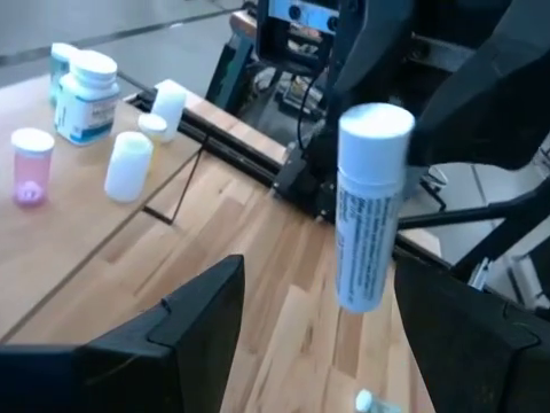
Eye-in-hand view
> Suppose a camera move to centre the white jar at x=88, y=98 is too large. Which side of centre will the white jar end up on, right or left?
right
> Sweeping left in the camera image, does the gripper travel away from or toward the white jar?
toward
